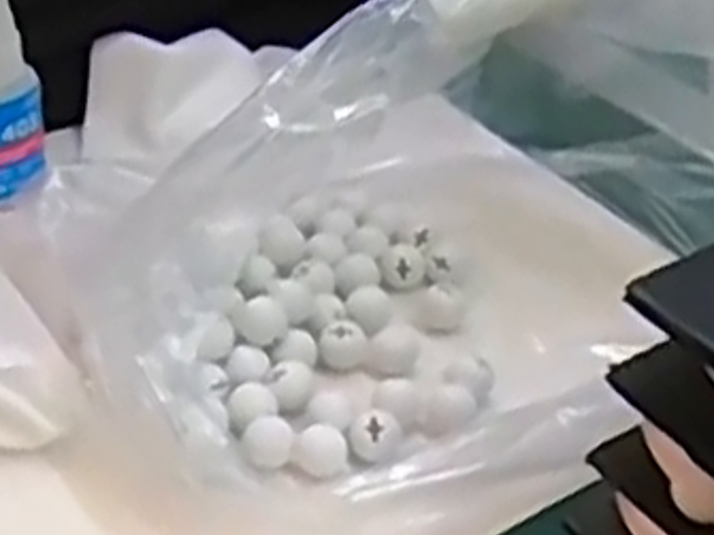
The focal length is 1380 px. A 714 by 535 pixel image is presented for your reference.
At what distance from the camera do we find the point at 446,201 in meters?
0.552

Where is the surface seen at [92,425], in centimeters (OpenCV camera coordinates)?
(-8.3, 5.0, 43.1)

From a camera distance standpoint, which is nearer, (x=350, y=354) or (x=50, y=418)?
(x=50, y=418)

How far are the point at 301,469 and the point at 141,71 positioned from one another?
222 mm

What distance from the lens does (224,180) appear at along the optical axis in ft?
1.407

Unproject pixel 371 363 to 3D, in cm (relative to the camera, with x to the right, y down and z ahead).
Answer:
(0.5, 3.3, 47.6)

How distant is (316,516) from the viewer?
1.309 feet

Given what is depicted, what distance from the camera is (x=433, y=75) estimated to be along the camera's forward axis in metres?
0.450

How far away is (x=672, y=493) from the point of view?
349 mm

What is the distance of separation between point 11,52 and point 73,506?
0.185m

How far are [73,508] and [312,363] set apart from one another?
3.94 inches

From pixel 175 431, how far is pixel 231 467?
20mm

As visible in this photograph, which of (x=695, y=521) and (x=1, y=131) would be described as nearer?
(x=695, y=521)

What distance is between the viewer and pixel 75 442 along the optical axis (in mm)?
431

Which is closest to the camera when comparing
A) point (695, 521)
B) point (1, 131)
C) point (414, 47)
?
point (695, 521)

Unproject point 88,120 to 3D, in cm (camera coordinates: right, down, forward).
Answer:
(-11.4, -6.3, 58.2)

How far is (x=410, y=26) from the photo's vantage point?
43.7 centimetres

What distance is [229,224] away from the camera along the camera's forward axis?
516 millimetres

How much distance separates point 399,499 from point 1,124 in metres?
0.221

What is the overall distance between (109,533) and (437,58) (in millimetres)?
181

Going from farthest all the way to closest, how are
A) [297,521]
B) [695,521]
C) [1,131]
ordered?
1. [1,131]
2. [297,521]
3. [695,521]

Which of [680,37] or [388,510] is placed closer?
[388,510]

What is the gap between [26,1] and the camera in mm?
524
